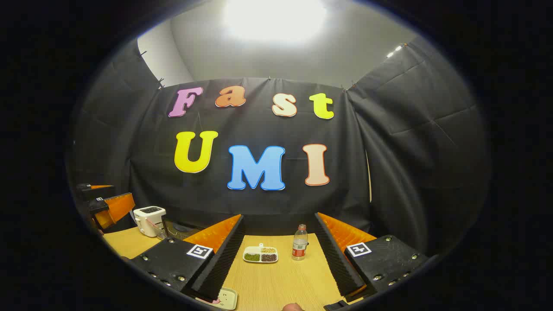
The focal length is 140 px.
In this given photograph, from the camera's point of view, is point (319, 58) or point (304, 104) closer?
point (304, 104)

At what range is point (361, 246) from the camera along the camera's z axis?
2.38 inches

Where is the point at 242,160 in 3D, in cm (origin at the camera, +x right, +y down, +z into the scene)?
(-21.4, 1.2, 82.0)

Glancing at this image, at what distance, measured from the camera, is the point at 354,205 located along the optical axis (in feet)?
2.693

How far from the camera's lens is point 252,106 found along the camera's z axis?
36.21 inches

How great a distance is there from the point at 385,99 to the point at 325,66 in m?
1.694

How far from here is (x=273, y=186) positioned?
814 millimetres

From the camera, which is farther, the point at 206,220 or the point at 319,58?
the point at 319,58

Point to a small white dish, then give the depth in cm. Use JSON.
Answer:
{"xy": [260, 254], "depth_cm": 50.1}

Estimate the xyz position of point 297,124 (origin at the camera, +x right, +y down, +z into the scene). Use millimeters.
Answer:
(138, -272, 934)

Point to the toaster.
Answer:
(149, 220)

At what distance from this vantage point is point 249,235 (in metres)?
0.733

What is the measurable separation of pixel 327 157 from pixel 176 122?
113.5cm

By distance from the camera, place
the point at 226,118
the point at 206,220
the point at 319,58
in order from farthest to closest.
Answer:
the point at 319,58 → the point at 226,118 → the point at 206,220

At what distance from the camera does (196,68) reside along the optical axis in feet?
5.477

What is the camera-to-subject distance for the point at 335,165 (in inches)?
35.36

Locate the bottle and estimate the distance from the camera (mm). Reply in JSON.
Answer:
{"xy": [299, 248], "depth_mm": 464}

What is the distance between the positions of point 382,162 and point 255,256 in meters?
0.978

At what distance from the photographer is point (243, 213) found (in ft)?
2.479

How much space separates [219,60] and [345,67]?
2.191 meters
